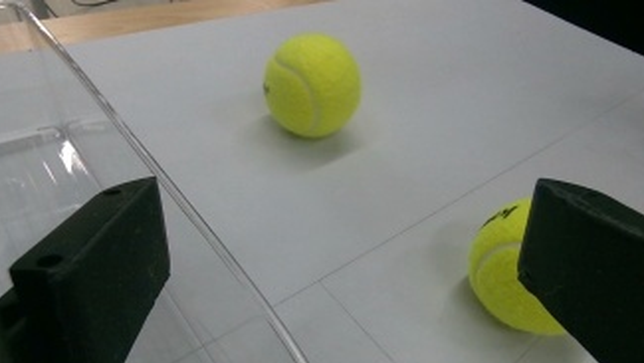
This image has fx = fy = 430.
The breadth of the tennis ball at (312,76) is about 0.061 metres.
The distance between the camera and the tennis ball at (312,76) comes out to 0.263 metres.
